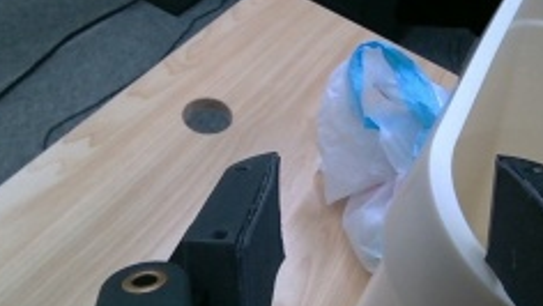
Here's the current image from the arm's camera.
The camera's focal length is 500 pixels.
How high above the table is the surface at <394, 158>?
about 9.9 centimetres

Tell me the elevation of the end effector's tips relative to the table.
about 30.0 centimetres

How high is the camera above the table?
about 39.0 centimetres

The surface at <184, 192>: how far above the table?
about 0.0 centimetres

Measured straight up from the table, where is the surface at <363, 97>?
about 12.2 centimetres

